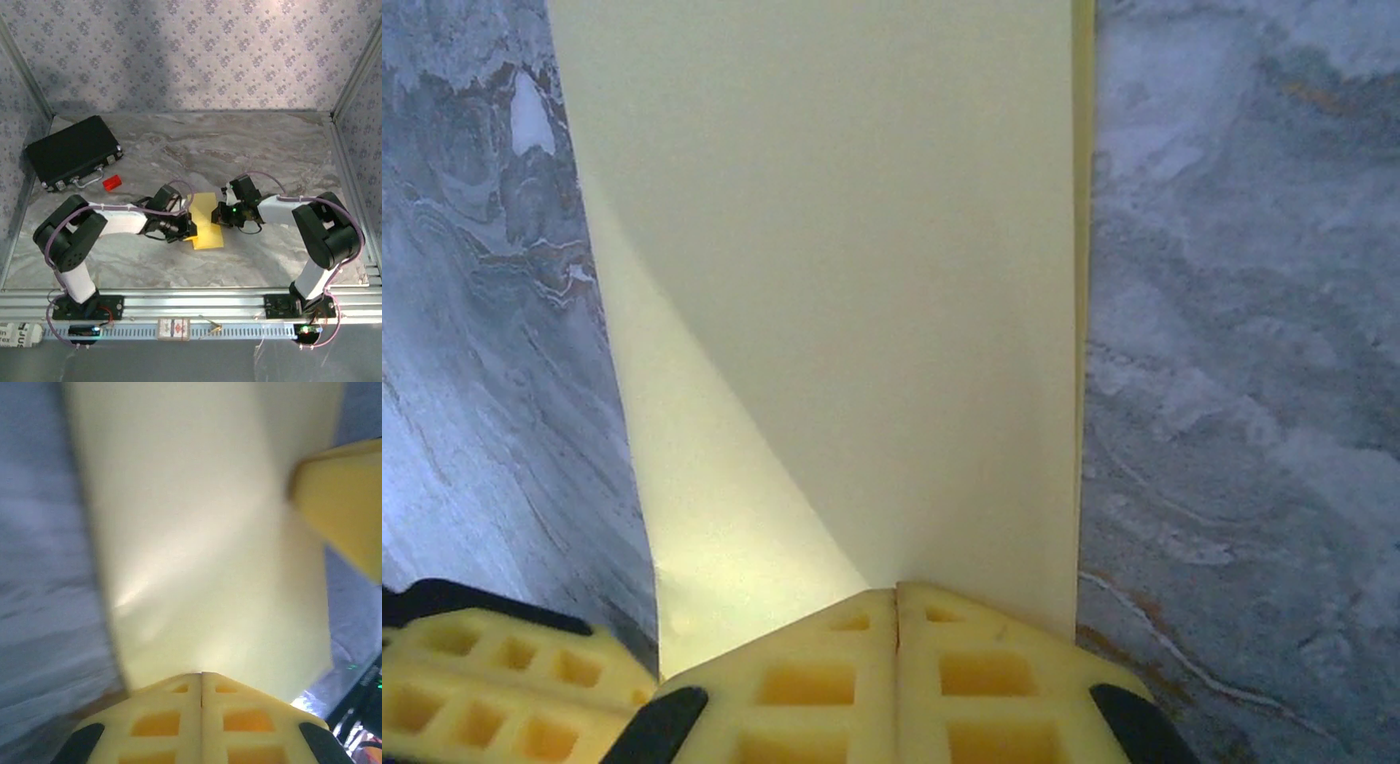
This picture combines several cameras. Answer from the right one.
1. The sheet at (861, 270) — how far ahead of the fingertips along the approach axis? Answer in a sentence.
Only counting the approach direction, the sheet at (861, 270) is forward of the fingertip plane by 1.5 cm.
